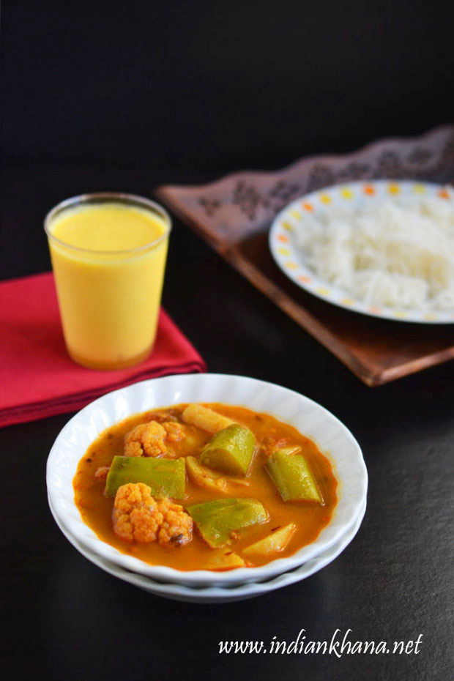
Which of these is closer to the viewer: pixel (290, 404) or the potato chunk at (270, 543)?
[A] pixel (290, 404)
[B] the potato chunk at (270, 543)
[B] the potato chunk at (270, 543)
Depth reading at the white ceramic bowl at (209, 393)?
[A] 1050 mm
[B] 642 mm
[B] 642 mm
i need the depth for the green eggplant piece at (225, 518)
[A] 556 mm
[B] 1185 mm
[A] 556 mm
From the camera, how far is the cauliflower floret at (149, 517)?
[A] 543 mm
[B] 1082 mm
[A] 543 mm
